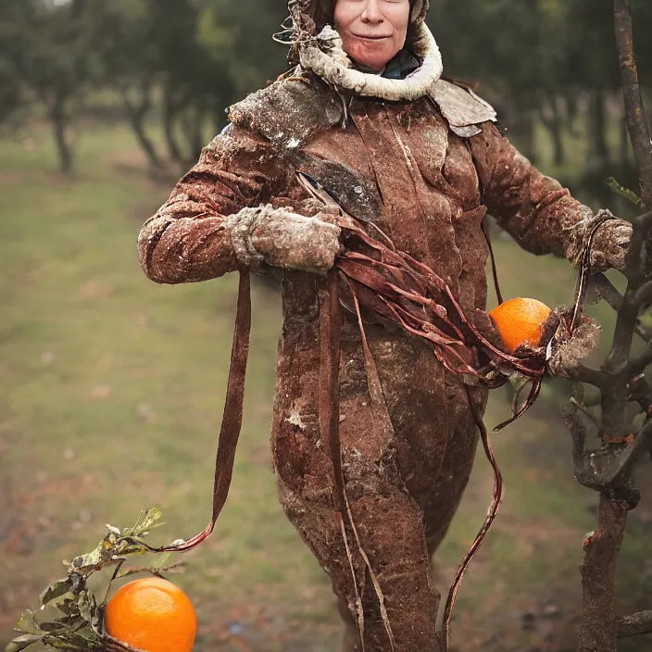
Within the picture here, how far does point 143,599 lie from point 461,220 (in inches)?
48.4

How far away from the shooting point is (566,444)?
5.52m

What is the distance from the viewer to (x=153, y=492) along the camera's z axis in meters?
4.91

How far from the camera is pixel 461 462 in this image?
2471 mm

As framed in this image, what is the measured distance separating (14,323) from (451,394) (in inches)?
237

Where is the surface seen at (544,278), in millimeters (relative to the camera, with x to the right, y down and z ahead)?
(1835, -401, 7902)

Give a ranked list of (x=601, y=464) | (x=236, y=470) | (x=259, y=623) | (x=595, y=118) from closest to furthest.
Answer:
(x=601, y=464) → (x=259, y=623) → (x=236, y=470) → (x=595, y=118)

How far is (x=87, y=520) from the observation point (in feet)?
15.3

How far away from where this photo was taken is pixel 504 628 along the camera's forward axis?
12.2 ft

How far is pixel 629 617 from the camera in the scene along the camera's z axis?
237cm

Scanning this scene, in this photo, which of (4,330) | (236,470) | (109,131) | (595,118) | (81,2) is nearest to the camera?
(236,470)

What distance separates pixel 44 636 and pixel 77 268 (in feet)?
23.6

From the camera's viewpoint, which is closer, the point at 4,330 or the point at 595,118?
the point at 4,330

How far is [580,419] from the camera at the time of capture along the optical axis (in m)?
2.25

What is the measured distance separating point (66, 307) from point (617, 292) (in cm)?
649

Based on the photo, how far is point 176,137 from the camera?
643 inches

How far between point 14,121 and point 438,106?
1089 centimetres

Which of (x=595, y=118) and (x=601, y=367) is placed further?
(x=595, y=118)

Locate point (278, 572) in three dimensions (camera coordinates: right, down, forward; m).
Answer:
(-0.21, 1.10, 4.20)

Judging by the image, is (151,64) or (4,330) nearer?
(4,330)

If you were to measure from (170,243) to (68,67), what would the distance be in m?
10.7

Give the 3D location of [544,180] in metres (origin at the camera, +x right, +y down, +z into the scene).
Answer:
(0.58, -0.39, 2.52)

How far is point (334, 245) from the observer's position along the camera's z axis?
2.01 metres
